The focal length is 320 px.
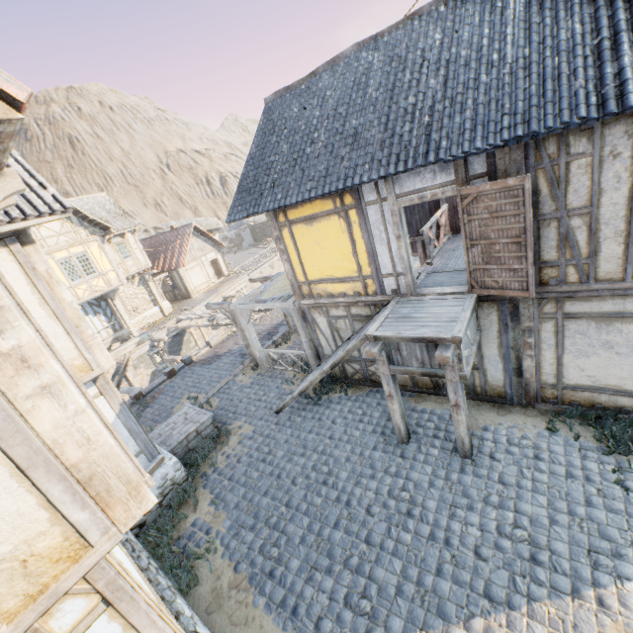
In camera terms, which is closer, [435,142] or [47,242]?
[435,142]

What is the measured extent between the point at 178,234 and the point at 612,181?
98.8 feet

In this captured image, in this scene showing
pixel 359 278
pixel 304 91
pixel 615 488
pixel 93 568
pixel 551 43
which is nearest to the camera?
pixel 93 568

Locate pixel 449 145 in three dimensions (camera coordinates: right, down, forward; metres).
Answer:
(2.30, -2.95, 5.47)

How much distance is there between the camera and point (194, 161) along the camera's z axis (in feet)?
260

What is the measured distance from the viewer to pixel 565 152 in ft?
16.6

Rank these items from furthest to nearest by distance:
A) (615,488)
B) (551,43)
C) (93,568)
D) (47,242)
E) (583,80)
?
1. (47,242)
2. (615,488)
3. (551,43)
4. (583,80)
5. (93,568)

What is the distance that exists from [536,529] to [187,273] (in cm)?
2884

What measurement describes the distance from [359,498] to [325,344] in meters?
4.55

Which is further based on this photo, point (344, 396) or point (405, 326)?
point (344, 396)

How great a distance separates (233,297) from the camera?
26.6 metres

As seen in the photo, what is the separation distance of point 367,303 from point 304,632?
6.53 m

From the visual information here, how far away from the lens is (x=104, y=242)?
62.2ft

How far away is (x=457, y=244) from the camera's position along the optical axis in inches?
410

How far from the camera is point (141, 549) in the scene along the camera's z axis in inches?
241

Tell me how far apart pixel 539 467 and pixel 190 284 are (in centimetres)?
2819

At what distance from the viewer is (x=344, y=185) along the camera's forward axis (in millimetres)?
6672

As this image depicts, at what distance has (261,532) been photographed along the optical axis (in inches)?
263

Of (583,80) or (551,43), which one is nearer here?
(583,80)

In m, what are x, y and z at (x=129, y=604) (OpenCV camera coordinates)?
(-1.74, 2.68, 2.94)

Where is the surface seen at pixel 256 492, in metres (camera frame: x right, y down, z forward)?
(-1.45, 4.24, 7.65)

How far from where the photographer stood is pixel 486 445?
273 inches

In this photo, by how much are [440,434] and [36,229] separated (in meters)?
20.5
